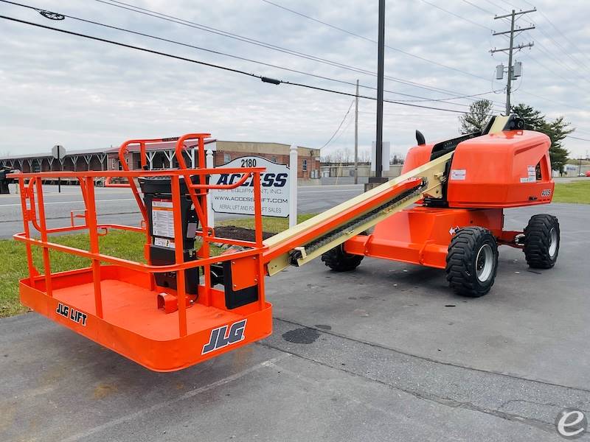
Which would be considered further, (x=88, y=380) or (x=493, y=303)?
(x=493, y=303)

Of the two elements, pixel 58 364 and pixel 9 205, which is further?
pixel 9 205

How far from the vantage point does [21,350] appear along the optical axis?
4602mm

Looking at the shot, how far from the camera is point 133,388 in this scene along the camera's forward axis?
3.85 metres

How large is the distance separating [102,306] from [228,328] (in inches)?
59.0

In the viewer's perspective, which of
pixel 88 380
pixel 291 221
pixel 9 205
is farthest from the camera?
pixel 9 205

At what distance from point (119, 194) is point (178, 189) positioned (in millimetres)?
24664

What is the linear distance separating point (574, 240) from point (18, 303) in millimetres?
12085

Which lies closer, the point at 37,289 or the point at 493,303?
the point at 37,289

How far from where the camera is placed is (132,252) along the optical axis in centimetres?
904

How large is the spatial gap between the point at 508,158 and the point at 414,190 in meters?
1.51

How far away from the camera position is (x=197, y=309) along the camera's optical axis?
434 centimetres

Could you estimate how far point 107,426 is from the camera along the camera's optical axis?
327 cm

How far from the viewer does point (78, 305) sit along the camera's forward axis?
173 inches

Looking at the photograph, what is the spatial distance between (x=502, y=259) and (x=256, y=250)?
6.97m

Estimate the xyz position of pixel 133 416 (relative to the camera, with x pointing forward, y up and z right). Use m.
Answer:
(3.41, -1.40, -1.16)

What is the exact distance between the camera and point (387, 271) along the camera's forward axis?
27.0 feet

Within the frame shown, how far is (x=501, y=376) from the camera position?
4.04 m

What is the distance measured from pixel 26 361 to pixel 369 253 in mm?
4700

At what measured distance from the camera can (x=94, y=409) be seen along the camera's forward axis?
138 inches

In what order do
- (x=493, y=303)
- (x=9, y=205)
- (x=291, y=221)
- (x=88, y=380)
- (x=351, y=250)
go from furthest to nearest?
(x=9, y=205)
(x=291, y=221)
(x=351, y=250)
(x=493, y=303)
(x=88, y=380)

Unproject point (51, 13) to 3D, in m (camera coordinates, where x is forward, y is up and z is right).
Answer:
(10.87, 4.75, -5.55)

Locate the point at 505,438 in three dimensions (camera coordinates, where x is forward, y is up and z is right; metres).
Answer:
(3.12, -1.43, 1.38)
